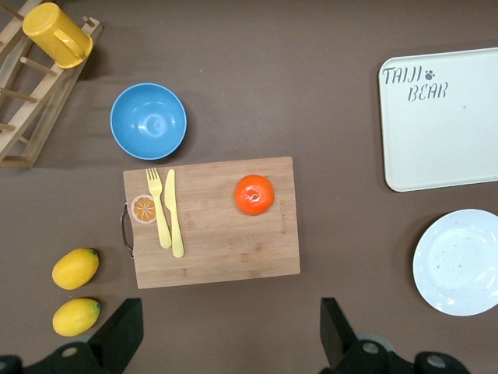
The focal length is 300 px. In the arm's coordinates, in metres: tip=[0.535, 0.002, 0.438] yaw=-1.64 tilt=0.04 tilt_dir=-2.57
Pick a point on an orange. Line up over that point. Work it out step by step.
Orange: pixel (253, 195)
Where the gripper would land: (240, 199)
Offset right in the image ≈ 0.023 m
Offset up in the image ≈ 0.007 m
Image right, in the arm's axes = (cos(yaw), sin(yaw)) = (cos(-1.64), sin(-1.64)) = (-0.069, -0.998)
Image up, in the arm's axes = (-sin(yaw), cos(yaw)) = (0.998, -0.069)
Move = offset right * image right + offset up * image up = 0.023 * (-0.069, -0.998) + 0.007 * (0.998, -0.069) = (0.005, -0.023) m
Target = tip + move = (0.535, 0.002) + (0.005, -0.023) = (0.540, -0.021) m
Length of the move = sqrt(0.005^2 + (-0.023)^2) = 0.024 m
Already lined up (within 0.02 m)? 0.024 >= 0.02, so no
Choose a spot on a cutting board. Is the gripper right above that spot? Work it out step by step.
Cutting board: pixel (230, 245)
Where the gripper would land: (240, 199)
Offset right in the image ≈ -0.023 m
Offset up in the image ≈ -0.100 m
Image right, in the arm's axes = (cos(yaw), sin(yaw)) = (cos(-1.64), sin(-1.64)) = (-0.069, -0.998)
Image up, in the arm's axes = (-sin(yaw), cos(yaw)) = (0.998, -0.069)
Move = offset right * image right + offset up * image up = -0.023 * (-0.069, -0.998) + (-0.100) * (0.998, -0.069) = (-0.098, 0.030) m
Target = tip + move = (0.535, 0.002) + (-0.098, 0.030) = (0.437, 0.032) m
Length of the move = sqrt((-0.098)^2 + 0.030^2) = 0.102 m
Lined up (within 0.02 m)? 0.102 >= 0.02, so no
